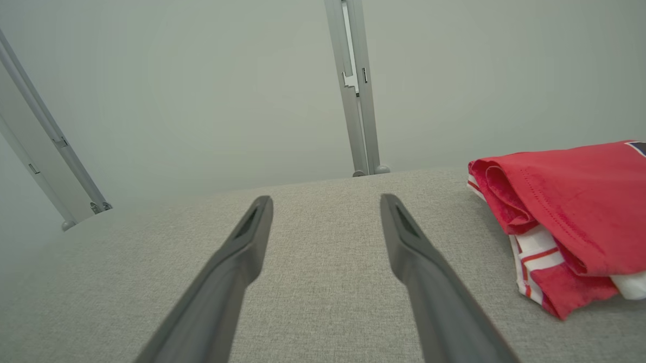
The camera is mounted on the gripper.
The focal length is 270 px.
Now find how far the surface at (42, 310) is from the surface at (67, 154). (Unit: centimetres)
84.1 centimeters.

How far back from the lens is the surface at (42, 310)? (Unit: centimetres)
31.0 centimeters.

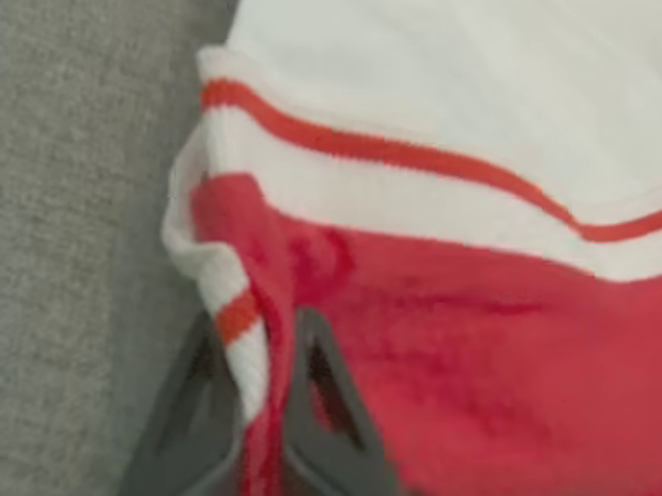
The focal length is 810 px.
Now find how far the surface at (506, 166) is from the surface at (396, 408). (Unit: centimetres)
5.1 centimeters.

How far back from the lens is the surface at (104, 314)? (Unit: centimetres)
10.7 centimeters.

